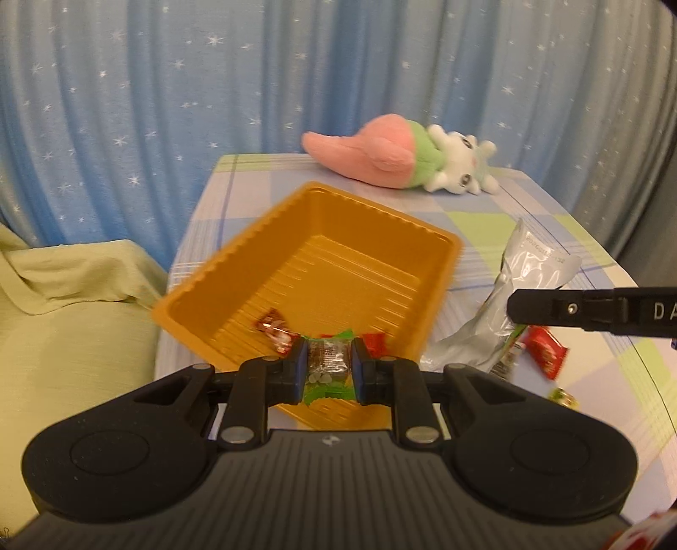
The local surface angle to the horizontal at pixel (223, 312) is 75 degrees.
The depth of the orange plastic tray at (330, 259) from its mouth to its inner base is 2.5 inches.
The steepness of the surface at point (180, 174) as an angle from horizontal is 88 degrees.
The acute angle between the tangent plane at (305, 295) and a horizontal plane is 1 degree.
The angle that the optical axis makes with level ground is 44 degrees.
